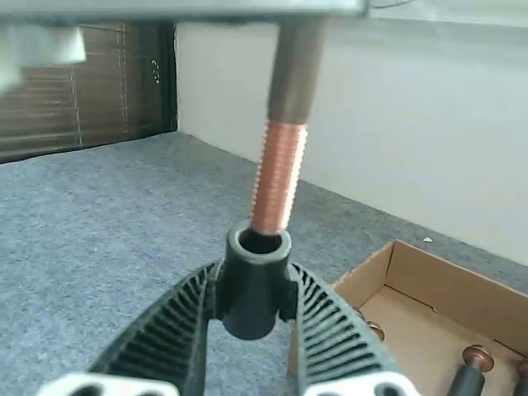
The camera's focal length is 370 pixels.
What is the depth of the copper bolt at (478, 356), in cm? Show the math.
True size ≈ 1.7 cm
Edges: (474, 366), (484, 347)
Size in pixels = √((484 - 474)² + (366 - 347)²) = 21 px
Distance from the camera = focal length × true size / size in pixels = 370 × 1.7 / 21 = 30.0 cm
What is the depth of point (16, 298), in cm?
31.8
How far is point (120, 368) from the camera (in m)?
0.078
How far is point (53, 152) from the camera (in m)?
0.641
